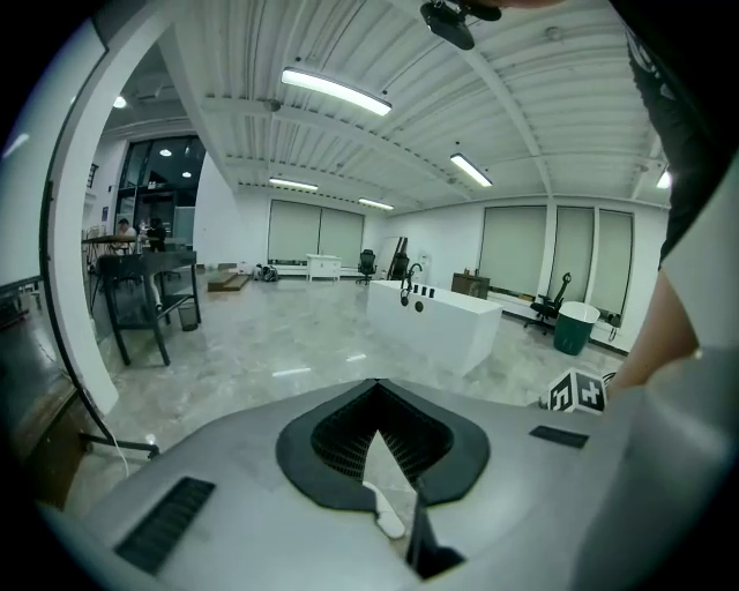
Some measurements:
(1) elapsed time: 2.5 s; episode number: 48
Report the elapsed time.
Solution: 2.5 s
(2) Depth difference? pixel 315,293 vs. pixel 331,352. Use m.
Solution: 2.15
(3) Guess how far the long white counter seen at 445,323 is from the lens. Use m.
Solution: 1.44
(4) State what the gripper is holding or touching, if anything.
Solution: The gripper does not appear to be holding any object.
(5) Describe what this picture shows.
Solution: A wide-angle fisheye view from a gripper shows a large, mostly open white room with a long white counter, office chairs, a green bin, a dark high table and people sitting in the background at the left.
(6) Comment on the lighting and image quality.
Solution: Brightly lit, with strong fisheye distortion and dark corners.
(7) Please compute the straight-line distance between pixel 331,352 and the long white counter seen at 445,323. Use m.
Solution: 1.04
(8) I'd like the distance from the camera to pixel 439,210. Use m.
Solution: 4.83
